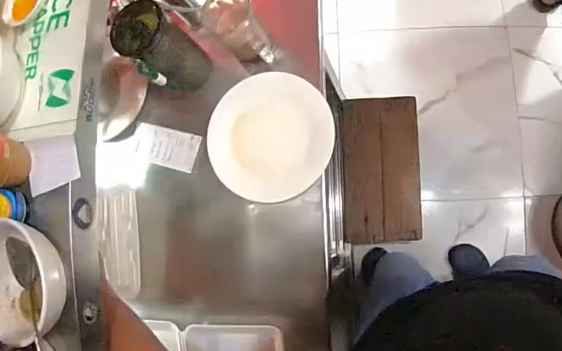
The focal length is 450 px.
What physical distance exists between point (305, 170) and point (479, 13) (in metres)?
1.091

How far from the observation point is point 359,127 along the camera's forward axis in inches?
45.70

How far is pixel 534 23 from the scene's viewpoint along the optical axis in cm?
132.4

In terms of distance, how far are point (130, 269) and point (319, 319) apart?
322 millimetres

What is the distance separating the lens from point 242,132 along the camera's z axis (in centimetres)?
69.0

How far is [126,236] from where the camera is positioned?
0.709 meters

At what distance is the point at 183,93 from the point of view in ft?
2.416

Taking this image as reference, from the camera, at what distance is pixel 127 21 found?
1.849ft

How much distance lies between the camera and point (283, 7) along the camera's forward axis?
1050 mm

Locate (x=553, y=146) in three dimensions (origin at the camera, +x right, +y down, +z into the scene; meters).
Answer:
(0.914, -0.097, 1.302)

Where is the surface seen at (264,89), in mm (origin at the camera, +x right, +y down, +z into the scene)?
(-26, -132, 678)

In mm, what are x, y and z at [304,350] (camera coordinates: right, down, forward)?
(32, 269, 645)

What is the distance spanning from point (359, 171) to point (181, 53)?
615mm

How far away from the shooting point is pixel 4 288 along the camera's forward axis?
409 millimetres

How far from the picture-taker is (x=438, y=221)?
4.531 ft
